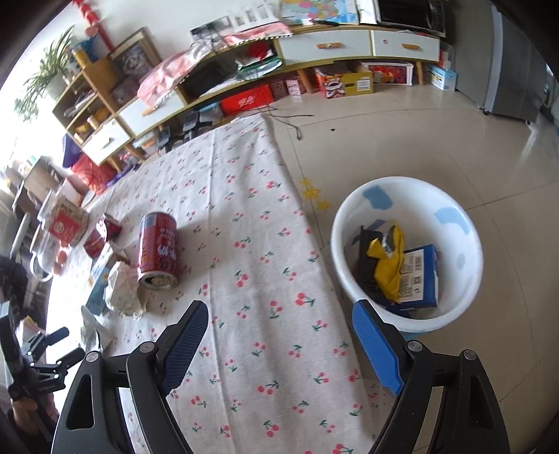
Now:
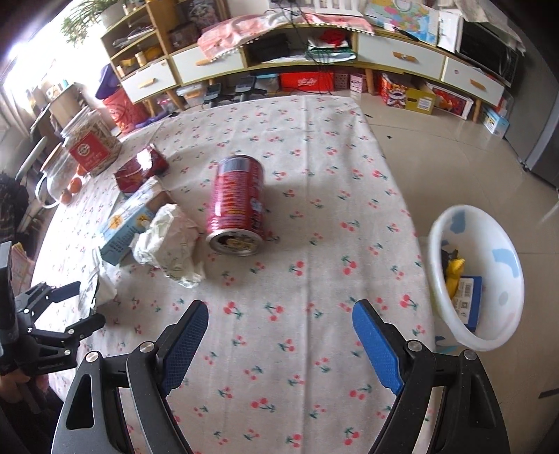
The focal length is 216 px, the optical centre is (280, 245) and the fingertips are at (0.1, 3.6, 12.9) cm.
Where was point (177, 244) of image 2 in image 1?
[125, 291]
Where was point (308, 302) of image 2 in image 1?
[212, 315]
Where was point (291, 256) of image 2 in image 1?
[200, 281]
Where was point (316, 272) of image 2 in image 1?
[216, 290]
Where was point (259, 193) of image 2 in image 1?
[165, 239]
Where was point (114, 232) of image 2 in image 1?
[90, 291]
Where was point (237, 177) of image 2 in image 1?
[147, 232]
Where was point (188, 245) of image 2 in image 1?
[134, 289]
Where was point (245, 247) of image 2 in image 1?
[166, 282]
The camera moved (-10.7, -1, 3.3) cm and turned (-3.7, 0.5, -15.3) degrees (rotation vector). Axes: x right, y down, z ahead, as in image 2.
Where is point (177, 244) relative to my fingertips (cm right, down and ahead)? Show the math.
Same point in image 1: (125, 291)
Lens distortion: too large to triangulate
Depth: about 17.4 cm
Right of the camera: about -9.1 cm
Down from the camera: about -0.1 cm
Offset = (right, down, depth) - fingertips = (-9.1, -0.1, 17.4) - (0.1, 3.6, 12.9) = (-9.2, -3.7, 4.5) cm
Between the fingers? no
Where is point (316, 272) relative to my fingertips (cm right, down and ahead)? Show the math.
Same point in image 1: (216, 290)
Lens distortion: small
Without the rotation = (216, 290) rotated by (3.7, -0.5, 15.3) degrees = (207, 257)
Disparity in x = 207 - 316 = -109 px
Pixels from centre = 207 - 280 = -73 px
Depth = (focal length * move right - pixels from centre * move ahead) / disparity = (216 * (-10.7) - (-73) * 3.3) / (-109) = (-2311.2 - (-240.9)) / (-109) = -2070.3 / (-109) = 19.0 cm
Right of the camera = (x - centre x) * depth / focal length = (316 - 280) * 19.0 / 216 = 3.2 cm
Down from the camera = (y - centre y) * depth / focal length = (272 - 245) * 19.0 / 216 = 2.4 cm
Offset = (right, down, depth) - fingertips = (3.2, 2.4, 19.0) - (0.1, 3.6, 12.9) = (3.1, -1.2, 6.1) cm
Between the fingers? no
